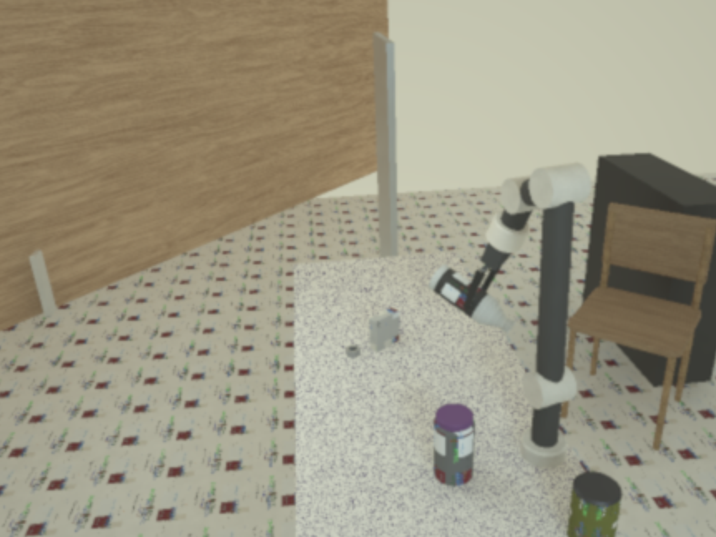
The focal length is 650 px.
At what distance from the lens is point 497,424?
1.313 meters

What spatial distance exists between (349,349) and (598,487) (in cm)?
72.3

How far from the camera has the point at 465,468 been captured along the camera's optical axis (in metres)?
1.144

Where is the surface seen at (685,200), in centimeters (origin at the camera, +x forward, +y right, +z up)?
(263.0, 135.1, 28.0)

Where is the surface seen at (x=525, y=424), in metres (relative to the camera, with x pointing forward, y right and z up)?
(1.308, 0.340, -0.317)

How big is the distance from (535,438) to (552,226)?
0.414 meters

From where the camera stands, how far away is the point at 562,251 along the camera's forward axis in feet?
3.422

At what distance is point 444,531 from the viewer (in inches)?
42.23

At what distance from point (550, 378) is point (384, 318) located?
0.519m

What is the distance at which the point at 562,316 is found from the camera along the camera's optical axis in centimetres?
108.8

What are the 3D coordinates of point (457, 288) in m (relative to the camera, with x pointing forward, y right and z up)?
(1.373, 0.211, -0.043)

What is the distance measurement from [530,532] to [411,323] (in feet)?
2.376

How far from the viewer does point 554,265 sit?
3.456 feet

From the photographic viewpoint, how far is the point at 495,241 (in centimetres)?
124.0

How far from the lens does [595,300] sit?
2.759m

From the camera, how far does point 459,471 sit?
1.142 meters
